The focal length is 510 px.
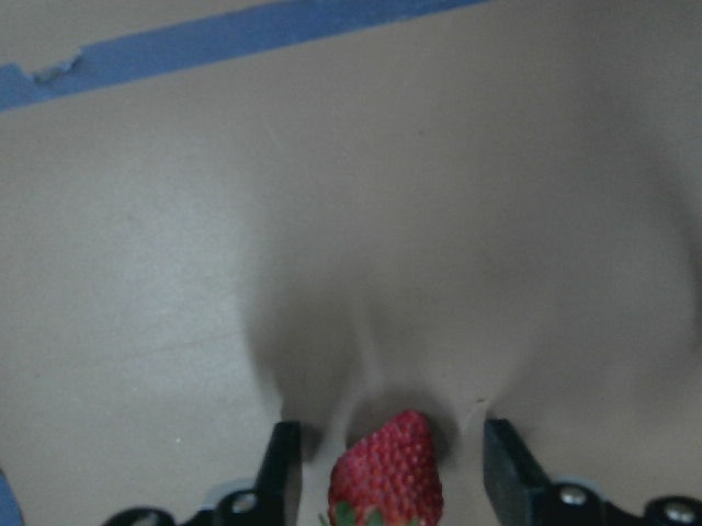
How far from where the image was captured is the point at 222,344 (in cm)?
14.3

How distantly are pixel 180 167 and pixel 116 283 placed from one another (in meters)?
0.037

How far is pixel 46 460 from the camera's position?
0.505 feet

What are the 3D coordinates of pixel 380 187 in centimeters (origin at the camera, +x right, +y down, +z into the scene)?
(0.7, -2.0, 13.1)

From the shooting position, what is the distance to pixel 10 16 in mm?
119

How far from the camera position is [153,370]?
0.146 m

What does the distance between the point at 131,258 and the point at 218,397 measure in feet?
0.153

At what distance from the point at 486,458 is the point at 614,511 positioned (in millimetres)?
41

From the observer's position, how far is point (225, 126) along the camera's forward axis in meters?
0.126

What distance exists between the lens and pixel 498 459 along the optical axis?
0.137 m

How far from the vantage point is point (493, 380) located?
14.7 cm

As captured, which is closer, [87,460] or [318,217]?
[318,217]

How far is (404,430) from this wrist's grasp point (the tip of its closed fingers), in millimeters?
24

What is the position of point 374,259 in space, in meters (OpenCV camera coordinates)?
(0.006, -0.002, 0.136)

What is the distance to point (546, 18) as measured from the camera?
11.9 cm

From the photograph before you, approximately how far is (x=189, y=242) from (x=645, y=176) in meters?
0.119

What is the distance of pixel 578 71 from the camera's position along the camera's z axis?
123mm

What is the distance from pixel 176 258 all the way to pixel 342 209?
0.046 metres

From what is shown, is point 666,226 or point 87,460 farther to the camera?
point 87,460

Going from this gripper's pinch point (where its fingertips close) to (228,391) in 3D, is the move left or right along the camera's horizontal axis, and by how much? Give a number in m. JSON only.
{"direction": "left", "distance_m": 0.048}

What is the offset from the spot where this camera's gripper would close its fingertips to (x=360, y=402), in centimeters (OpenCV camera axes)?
(-1.0, -1.7, -1.2)

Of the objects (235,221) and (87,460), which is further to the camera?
(87,460)

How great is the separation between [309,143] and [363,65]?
2.3cm

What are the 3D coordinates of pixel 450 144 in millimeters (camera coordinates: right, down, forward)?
(24, -30, 128)
